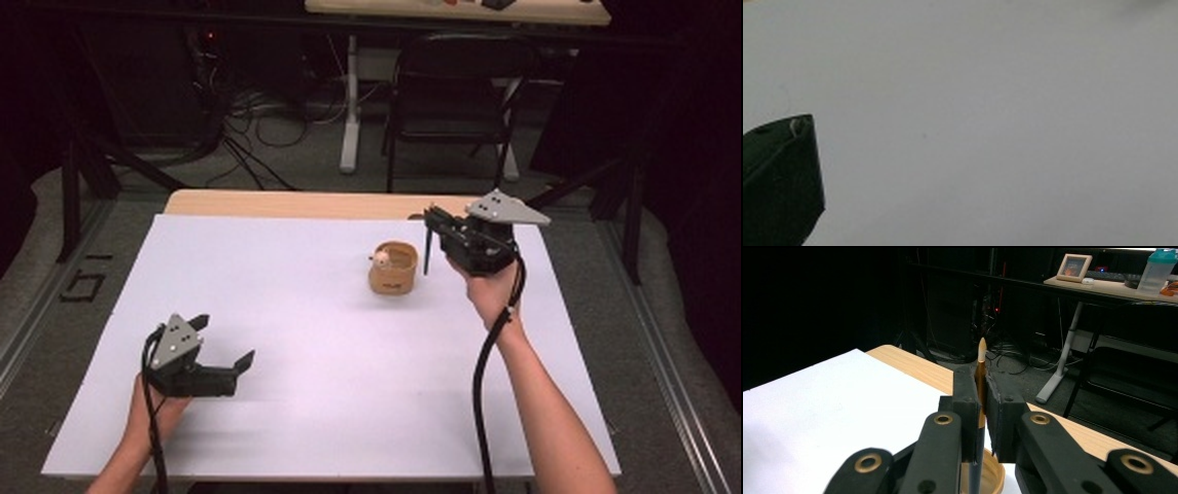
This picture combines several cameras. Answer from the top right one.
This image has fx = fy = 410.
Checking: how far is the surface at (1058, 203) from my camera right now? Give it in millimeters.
It's 176 millimeters away.

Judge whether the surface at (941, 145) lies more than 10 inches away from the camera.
No

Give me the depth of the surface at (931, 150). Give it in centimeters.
I'd estimate 20.6 centimeters.

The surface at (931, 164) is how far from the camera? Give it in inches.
7.9 inches or so.

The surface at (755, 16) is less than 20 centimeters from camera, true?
No

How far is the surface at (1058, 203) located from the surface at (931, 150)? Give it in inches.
I get 2.7 inches.

